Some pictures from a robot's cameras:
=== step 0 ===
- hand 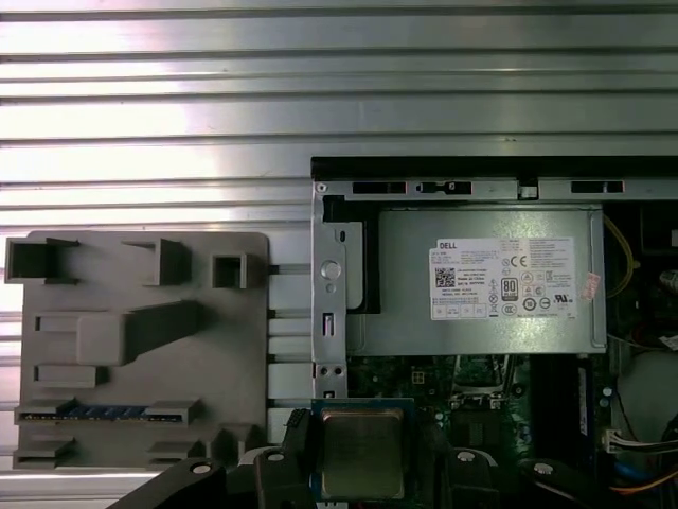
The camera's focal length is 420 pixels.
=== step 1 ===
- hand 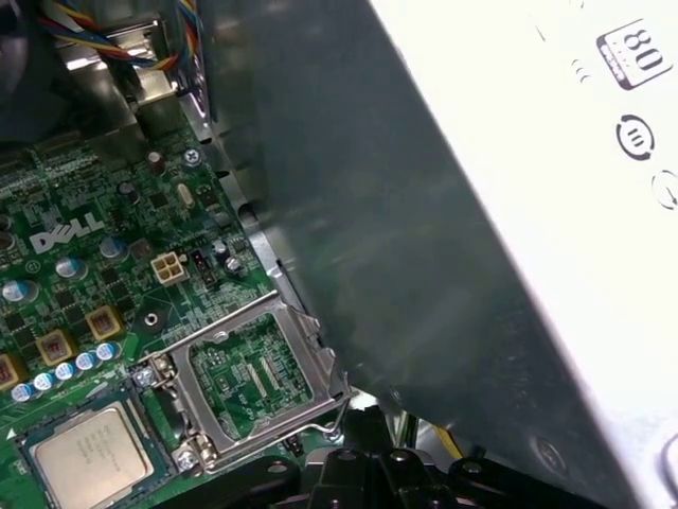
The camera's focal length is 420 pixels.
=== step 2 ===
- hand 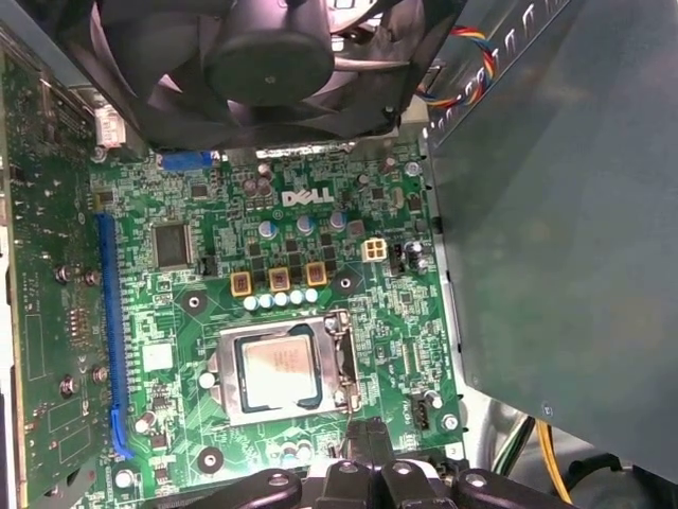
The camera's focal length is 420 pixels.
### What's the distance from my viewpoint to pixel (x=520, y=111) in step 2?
about 14.6 cm

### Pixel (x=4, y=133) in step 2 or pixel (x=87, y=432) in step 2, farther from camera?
pixel (x=87, y=432) in step 2

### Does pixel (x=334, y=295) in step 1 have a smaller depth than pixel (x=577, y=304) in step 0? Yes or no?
yes

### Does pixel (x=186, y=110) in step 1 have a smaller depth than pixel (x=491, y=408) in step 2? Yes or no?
yes

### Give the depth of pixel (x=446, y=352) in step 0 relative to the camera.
about 22.0 cm

